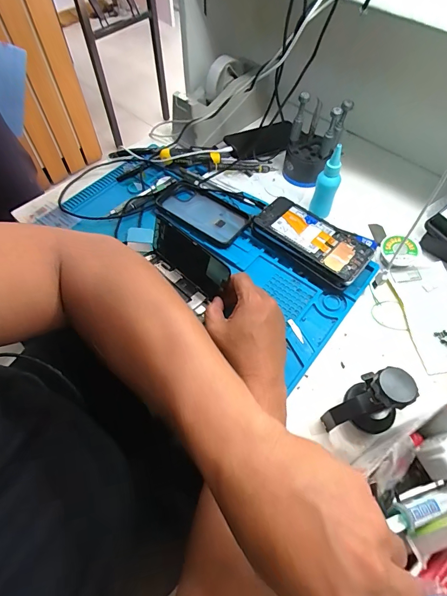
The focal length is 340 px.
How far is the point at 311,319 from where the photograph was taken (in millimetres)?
469

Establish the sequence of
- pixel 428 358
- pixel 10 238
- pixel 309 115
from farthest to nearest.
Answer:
pixel 309 115, pixel 428 358, pixel 10 238

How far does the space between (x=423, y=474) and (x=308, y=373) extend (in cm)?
15.1

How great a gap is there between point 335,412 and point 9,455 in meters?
0.305

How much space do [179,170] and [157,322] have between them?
1.451ft

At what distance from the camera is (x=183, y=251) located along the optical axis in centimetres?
46.9

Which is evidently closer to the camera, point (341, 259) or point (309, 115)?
point (341, 259)

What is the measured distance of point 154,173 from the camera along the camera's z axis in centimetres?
62.0

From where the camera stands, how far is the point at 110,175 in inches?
24.98

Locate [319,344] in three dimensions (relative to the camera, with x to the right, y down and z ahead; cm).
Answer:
(12.6, 6.1, 44.7)

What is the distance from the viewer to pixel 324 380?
0.426 m

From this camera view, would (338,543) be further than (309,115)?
No

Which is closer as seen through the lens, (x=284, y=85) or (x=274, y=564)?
(x=274, y=564)

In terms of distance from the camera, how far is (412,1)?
41.6 cm

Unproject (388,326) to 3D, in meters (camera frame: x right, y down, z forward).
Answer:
(0.226, 0.039, 0.470)

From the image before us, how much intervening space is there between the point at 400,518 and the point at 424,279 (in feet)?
1.090

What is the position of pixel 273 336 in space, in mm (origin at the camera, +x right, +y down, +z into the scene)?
(55, 42, 373)

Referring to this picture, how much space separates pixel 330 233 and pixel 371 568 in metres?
0.407

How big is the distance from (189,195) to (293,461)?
476 mm

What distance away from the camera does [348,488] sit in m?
0.207

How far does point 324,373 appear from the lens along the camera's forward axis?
43.1cm

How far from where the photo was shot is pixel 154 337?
9.92 inches

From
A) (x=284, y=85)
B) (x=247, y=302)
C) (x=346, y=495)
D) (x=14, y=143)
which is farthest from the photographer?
(x=14, y=143)
